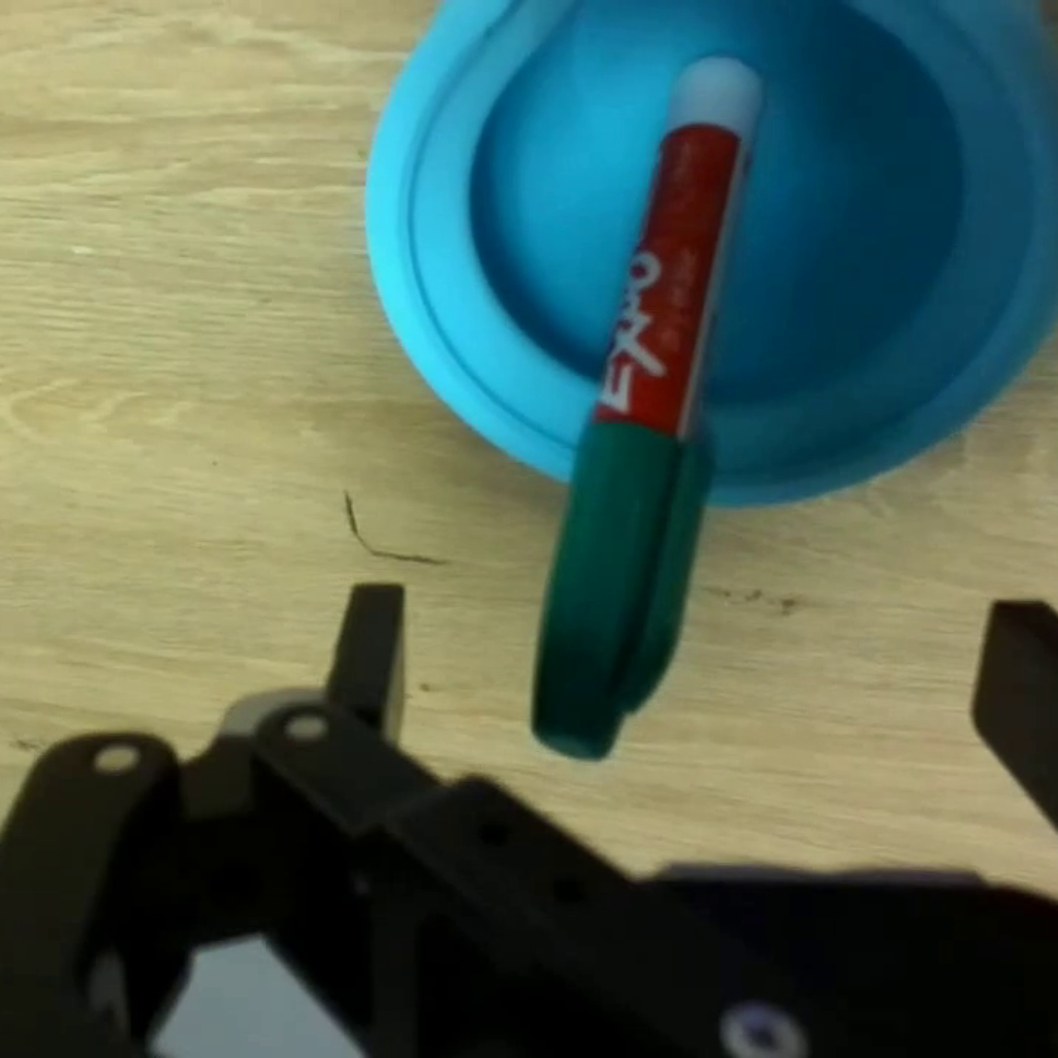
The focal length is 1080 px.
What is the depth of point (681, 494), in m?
0.16
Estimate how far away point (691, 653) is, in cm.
33.1
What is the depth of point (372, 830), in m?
0.09
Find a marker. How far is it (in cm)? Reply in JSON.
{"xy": [645, 465], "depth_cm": 15.5}
